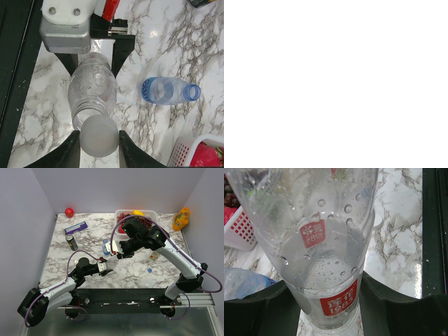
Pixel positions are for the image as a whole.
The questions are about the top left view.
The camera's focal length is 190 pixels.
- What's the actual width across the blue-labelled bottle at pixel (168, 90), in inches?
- About 2.2 in, judging by the image.
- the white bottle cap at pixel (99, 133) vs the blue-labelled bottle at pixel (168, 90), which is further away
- My answer is the blue-labelled bottle.
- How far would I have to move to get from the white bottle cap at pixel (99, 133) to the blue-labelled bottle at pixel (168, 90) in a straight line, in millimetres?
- Close to 263 mm.
